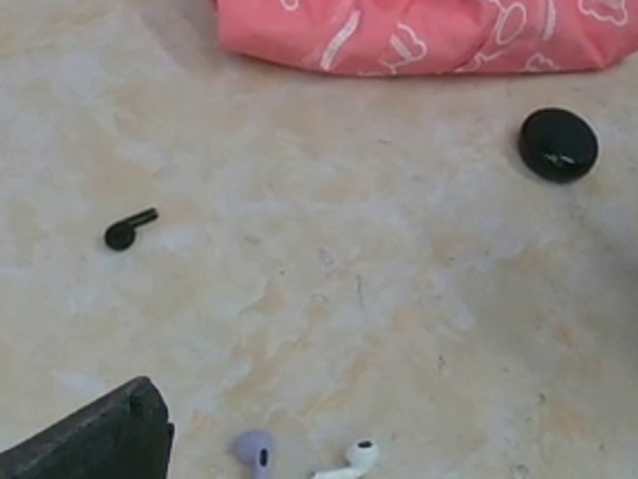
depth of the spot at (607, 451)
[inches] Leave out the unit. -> 16.3
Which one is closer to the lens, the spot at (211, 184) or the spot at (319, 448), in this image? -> spot at (319, 448)
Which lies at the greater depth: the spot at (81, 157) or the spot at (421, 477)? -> spot at (81, 157)
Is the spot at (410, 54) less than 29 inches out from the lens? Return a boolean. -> true
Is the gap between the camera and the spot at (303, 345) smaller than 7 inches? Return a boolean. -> false
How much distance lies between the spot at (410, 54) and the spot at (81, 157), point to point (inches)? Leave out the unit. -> 7.5
